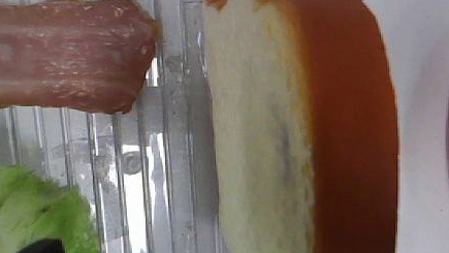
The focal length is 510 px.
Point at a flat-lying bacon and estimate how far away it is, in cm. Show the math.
Pixel: (79, 55)
Opposite edges: (41, 105), (50, 1)
Apparent size = √((50 - 41)² + (105 - 1)²) = 104 px
True size ≈ 4.4 cm
Depth = focal length · true size / apparent size = 510 · 4.4 / 104 = 21.6 cm
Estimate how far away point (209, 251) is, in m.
0.251
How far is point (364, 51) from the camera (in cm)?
11.2
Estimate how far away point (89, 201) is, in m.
0.238
